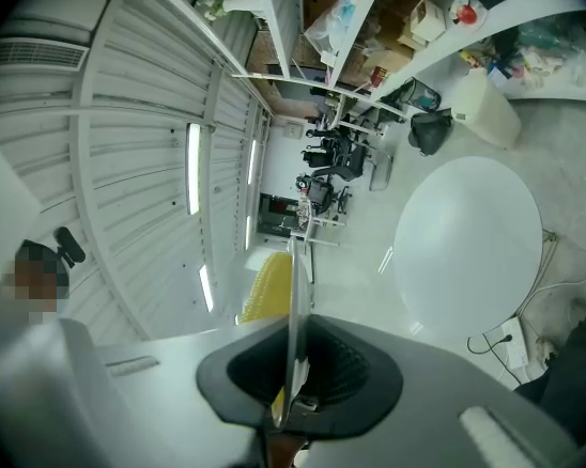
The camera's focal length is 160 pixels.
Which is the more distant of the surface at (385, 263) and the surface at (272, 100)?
surface at (272, 100)
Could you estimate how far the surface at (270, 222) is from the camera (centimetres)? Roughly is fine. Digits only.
478
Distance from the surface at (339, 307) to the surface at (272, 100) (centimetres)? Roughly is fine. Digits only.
467
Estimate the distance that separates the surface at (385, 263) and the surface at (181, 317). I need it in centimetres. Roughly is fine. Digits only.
339
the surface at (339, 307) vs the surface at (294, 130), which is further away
surface at (294, 130)
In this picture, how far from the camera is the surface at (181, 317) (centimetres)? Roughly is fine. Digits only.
244
